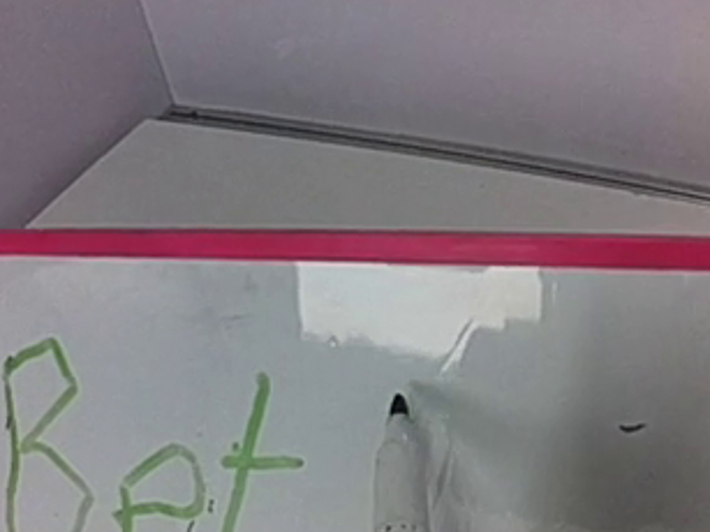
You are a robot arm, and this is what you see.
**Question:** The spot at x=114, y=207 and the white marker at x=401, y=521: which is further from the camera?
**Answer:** spot at x=114, y=207

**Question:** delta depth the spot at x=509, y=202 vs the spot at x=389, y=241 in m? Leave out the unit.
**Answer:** 0.407

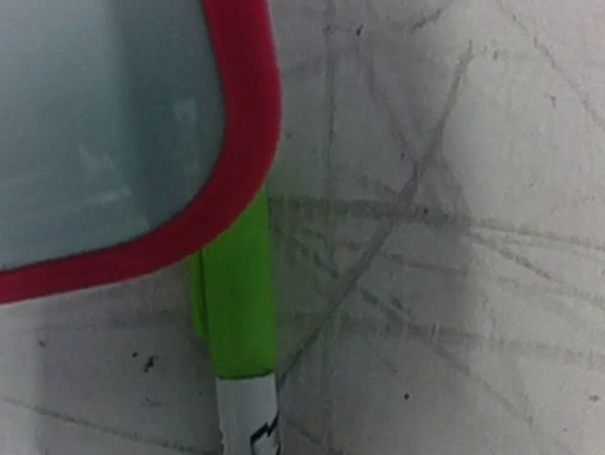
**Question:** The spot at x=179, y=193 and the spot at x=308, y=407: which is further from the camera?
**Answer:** spot at x=308, y=407

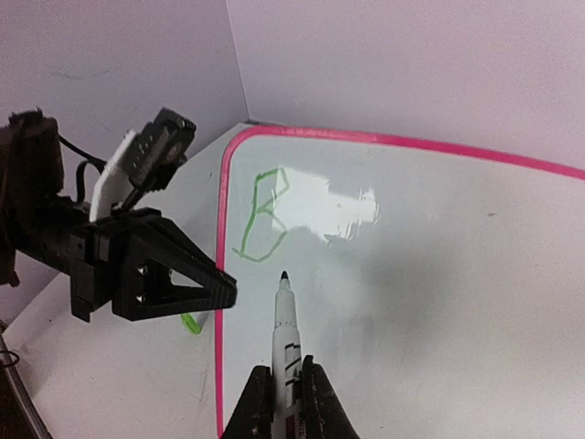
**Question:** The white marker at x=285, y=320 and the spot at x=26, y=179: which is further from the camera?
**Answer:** spot at x=26, y=179

